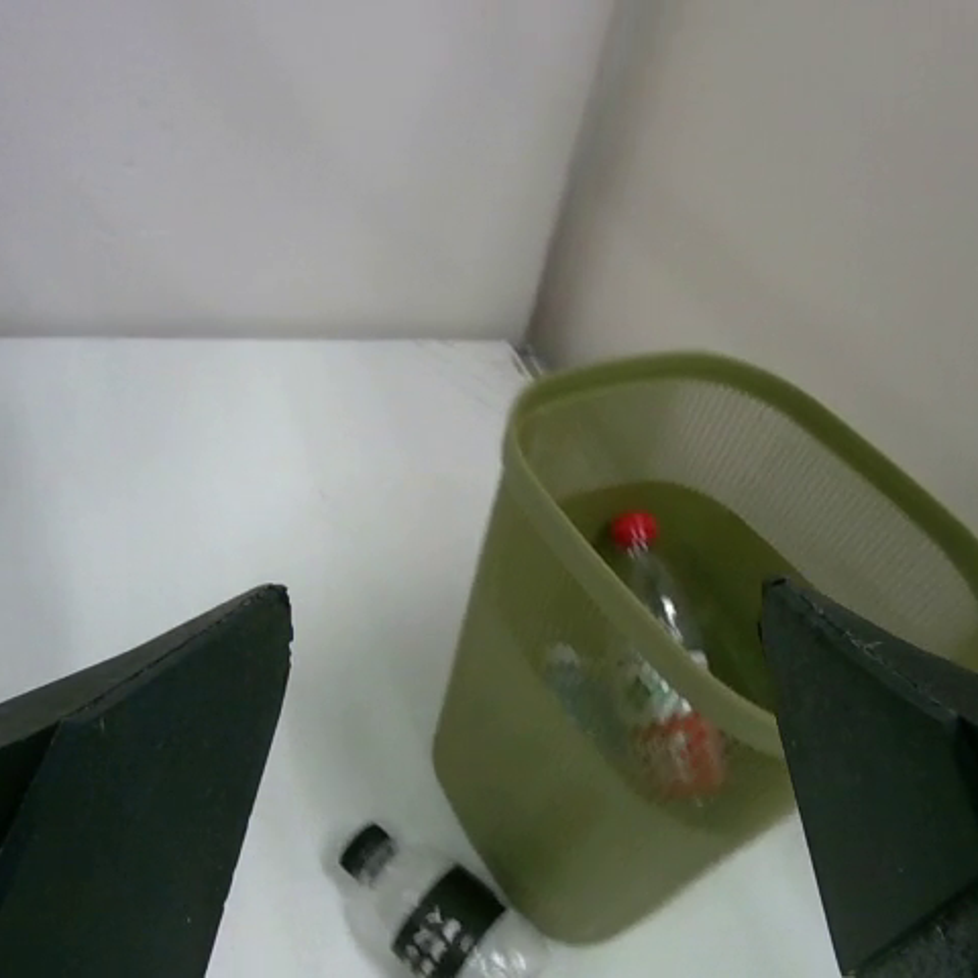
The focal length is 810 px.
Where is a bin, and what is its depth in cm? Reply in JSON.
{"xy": [761, 487], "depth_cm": 54.6}
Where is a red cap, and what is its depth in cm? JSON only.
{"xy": [634, 528], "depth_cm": 56.0}
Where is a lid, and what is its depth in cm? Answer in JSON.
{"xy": [371, 846], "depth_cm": 48.3}
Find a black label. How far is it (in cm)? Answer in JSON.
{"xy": [457, 911], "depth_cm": 44.7}
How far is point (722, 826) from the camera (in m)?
0.382
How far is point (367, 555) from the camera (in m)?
0.696
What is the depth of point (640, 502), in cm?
56.8
